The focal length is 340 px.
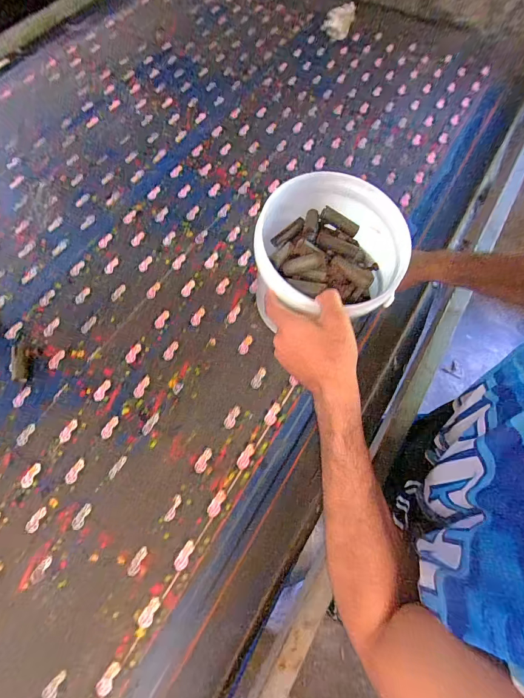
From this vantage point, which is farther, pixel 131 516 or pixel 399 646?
pixel 131 516

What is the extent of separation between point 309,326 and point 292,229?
217 mm

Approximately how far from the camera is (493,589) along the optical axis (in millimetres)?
208

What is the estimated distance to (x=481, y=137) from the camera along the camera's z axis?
0.844 meters

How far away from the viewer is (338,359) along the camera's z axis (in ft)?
1.193

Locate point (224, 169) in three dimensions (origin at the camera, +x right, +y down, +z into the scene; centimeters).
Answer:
(-8.4, -39.9, 75.3)

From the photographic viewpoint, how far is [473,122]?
865mm

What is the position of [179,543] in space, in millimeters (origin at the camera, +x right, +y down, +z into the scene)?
(-113, 268, 465)

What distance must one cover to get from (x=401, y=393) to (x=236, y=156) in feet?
2.059

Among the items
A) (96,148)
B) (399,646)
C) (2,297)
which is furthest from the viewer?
(96,148)

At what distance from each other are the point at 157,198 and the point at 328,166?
15.70 inches

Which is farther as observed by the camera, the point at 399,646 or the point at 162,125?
the point at 162,125

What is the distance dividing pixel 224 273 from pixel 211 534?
436 mm

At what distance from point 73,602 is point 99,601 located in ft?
0.107

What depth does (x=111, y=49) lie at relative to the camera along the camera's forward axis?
109.3 cm

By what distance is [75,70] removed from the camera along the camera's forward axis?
89.9 centimetres

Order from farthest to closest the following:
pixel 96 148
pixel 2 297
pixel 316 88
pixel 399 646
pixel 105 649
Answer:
1. pixel 316 88
2. pixel 96 148
3. pixel 2 297
4. pixel 105 649
5. pixel 399 646

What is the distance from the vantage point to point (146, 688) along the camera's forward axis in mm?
412

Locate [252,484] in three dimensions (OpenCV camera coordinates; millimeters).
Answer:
(-14, 202, 503)

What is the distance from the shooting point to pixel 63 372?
1.841 feet

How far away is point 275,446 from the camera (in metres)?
0.522

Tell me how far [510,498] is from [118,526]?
467 mm

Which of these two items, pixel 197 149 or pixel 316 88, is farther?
pixel 316 88
